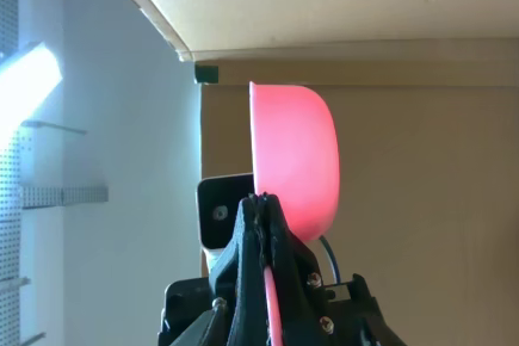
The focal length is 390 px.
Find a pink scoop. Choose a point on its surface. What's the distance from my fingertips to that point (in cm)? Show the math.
Where the fingertips would meet: at (289, 328), depth ~ 9.5 cm
Pink scoop: at (296, 156), depth ~ 14.1 cm
Forward = object depth - fingertip depth = 14.1 - 9.5 = 4.6 cm
Right of the fingertips ~ 0.2 cm
Down from the fingertips ~ -4.6 cm
Total distance = sqrt(forward**2 + right**2 + down**2) = sqrt(4.6**2 + 0.2**2 + (-4.6)**2) = 6.5 cm
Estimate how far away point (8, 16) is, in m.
2.294
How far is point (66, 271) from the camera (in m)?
2.701
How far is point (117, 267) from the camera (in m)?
2.684
